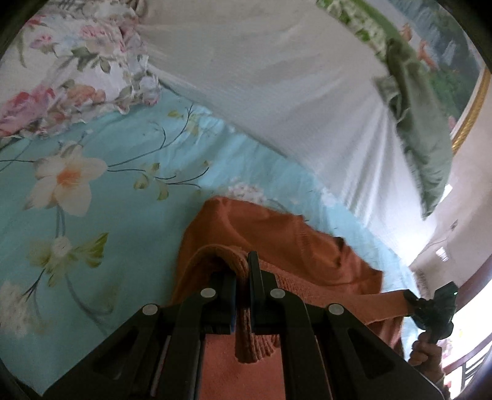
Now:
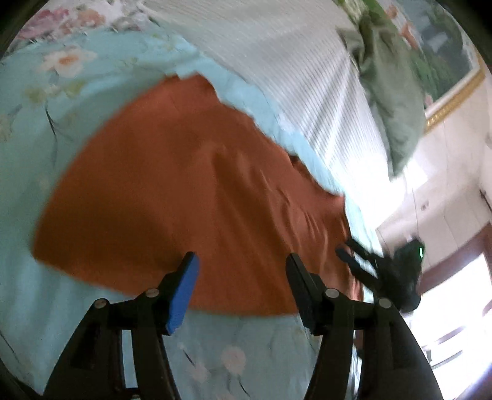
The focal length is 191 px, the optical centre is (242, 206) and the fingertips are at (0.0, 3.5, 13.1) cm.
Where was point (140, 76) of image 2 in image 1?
[170, 199]
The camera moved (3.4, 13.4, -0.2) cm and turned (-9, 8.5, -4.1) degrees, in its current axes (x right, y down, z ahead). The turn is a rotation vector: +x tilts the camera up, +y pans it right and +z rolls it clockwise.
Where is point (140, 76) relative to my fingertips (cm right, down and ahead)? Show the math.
Match in image 1: (170, 199)
Lens distortion: too large to triangulate
Estimated depth ≈ 18.5 cm
Right of the camera ≈ -13.7 cm
Down from the camera ≈ -17.5 cm
Offset = (right, down, depth) - fingertips = (-13.7, -17.5, 18.5) - (0.0, 3.5, 13.1) = (-13.7, -21.0, 5.4) cm
Is that point where the fingertips would close? no
